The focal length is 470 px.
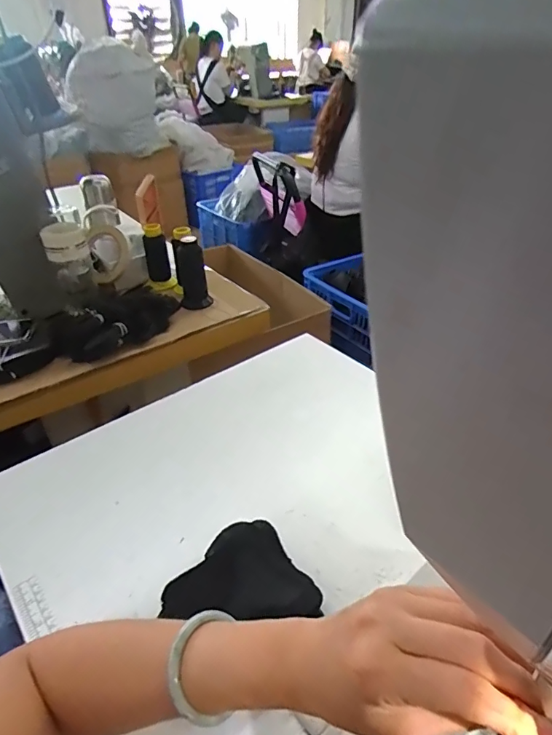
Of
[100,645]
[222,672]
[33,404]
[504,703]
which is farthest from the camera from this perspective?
[33,404]

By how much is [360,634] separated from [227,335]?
680mm

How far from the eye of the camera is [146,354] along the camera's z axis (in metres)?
0.76

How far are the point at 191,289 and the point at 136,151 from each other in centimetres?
191.7

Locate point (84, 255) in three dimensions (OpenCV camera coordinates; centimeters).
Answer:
(-30.5, -17.9, 74.7)

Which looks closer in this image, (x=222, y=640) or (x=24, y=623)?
(x=222, y=640)

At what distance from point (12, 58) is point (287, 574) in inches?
29.59

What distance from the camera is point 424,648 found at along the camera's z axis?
203 mm

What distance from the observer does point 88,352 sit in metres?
0.71

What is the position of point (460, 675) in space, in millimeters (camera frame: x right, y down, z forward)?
(75, 126, 192)

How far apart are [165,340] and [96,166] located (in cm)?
224.1

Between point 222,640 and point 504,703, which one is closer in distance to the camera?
point 504,703

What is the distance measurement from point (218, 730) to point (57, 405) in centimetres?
50.4

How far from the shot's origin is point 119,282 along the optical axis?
2.938 ft

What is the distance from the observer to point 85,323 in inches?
28.07

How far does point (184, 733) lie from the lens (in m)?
0.35

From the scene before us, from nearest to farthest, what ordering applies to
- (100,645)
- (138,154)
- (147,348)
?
1. (100,645)
2. (147,348)
3. (138,154)

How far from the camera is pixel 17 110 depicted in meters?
0.69

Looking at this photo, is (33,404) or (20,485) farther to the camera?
(33,404)

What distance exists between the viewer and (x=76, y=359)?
0.71 m

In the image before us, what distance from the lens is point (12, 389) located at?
2.196 ft

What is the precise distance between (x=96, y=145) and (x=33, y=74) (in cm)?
198.0

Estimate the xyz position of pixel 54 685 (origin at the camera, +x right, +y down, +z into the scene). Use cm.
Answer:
(-14.7, 21.2, 31.2)
